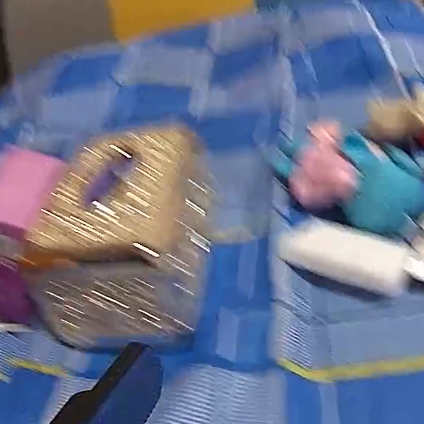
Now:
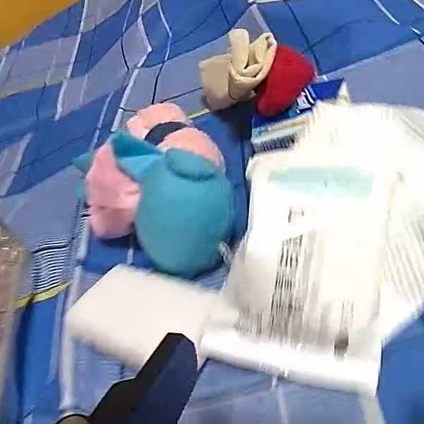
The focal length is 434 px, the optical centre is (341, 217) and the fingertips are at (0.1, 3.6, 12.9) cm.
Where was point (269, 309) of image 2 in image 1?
out of view
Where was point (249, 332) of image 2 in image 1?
out of view
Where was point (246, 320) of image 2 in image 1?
out of view
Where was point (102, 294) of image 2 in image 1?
[314, 234]
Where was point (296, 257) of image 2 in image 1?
out of view
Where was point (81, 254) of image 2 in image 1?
[281, 210]
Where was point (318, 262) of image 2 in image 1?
out of view
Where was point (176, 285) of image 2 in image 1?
[373, 236]
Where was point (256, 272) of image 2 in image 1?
out of view
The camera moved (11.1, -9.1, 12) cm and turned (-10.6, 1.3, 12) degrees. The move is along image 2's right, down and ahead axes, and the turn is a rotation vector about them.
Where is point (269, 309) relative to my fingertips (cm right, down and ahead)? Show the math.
In image 1: out of view, so can't triangulate
Depth ≈ 18.7 cm
Right of the camera = (x - centre x) × depth / focal length = (269 - 341) × 18.7 / 434 = -3.1 cm
Down from the camera = (y - centre y) × depth / focal length = (309 - 217) × 18.7 / 434 = 4.0 cm
From the fingertips = (right, down, depth) - fingertips = (-3.1, 4.0, 18.7) - (0.1, 3.6, 12.9) = (-3.2, 0.4, 5.8) cm
Between the fingers? no
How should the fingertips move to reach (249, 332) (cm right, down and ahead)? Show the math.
In image 1: out of view, so can't triangulate
Depth ≈ 19.5 cm
Right of the camera ≈ -4.3 cm
Down from the camera ≈ 5.4 cm
From the fingertips = (right, down, depth) - fingertips = (-4.3, 5.4, 19.5) - (0.1, 3.6, 12.9) = (-4.4, 1.8, 6.6) cm
Between the fingers? no
